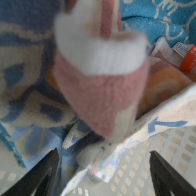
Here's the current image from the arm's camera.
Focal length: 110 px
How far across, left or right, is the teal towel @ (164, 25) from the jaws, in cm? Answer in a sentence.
The arm's lateral step to align the jaws with the teal towel @ (164, 25) is 7.3 centimeters to the right.
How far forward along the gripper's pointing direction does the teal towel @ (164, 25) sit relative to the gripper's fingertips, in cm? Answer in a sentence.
Along the tool axis, the teal towel @ (164, 25) sits beyond the tool tip by 8.5 centimeters.
